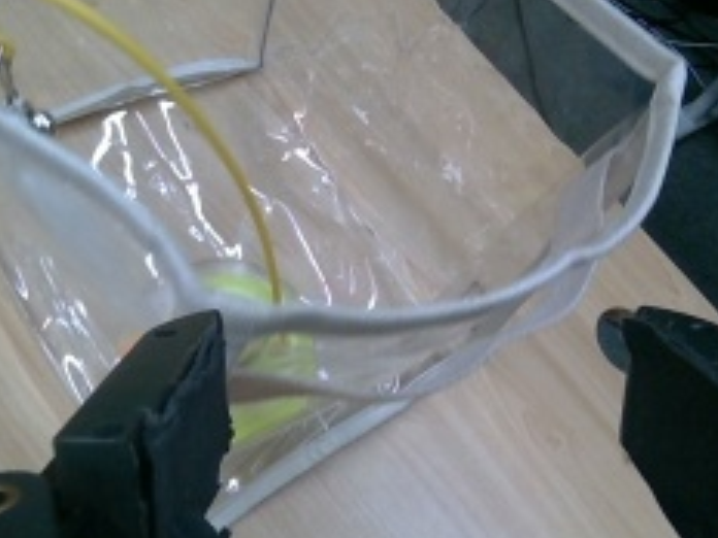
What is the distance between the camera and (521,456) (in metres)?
0.372

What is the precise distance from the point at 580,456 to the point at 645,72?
9.47 inches

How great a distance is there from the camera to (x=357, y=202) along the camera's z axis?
1.393 ft

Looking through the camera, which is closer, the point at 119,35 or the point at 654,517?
the point at 654,517

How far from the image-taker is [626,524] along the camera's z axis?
370 millimetres

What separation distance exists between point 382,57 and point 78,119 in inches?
8.48

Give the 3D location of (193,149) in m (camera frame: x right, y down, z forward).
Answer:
(-0.098, -0.070, 0.406)

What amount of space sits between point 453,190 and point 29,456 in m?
0.294

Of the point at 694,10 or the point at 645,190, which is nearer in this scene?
the point at 645,190

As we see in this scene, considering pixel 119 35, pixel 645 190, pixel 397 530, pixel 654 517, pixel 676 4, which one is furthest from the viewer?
pixel 676 4

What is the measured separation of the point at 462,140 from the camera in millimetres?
479

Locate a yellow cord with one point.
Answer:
(168, 88)

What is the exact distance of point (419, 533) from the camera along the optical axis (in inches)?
13.18

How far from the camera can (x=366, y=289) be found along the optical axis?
0.395 metres

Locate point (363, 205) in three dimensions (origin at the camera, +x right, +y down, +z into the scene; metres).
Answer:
(0.003, -0.039, 0.425)

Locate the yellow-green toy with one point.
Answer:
[261, 360]

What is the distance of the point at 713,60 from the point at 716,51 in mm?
35

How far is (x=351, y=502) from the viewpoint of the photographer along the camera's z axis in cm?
33.3

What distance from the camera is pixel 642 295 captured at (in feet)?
1.506
